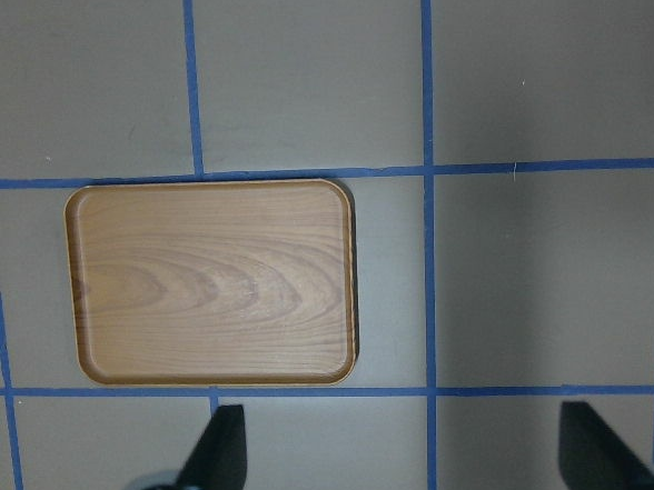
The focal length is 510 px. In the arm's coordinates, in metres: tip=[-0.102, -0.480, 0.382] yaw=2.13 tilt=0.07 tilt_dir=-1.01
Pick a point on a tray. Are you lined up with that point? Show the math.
Tray: at (208, 283)
Where the gripper would land: (396, 246)
Gap right in the picture ≈ -0.204 m
Gap up in the picture ≈ -0.041 m
Picture right, in the arm's axes = (cos(yaw), sin(yaw)) = (cos(2.13), sin(2.13)) = (-0.531, 0.848)
Picture up, in the arm's axes = (-sin(yaw), cos(yaw)) = (-0.848, -0.531)
Move = gap right × picture right + gap up × picture up = -0.204 × (-0.531, 0.848) + (-0.041) × (-0.848, -0.531) = (0.143, -0.151) m
New position = tip + move = (-0.102, -0.480) + (0.143, -0.151) = (0.041, -0.631) m
Distance to move = √(0.143² + (-0.151)²) = 0.208 m
Lined up (within 0.02 m)? 0.208 ≥ 0.02, so no
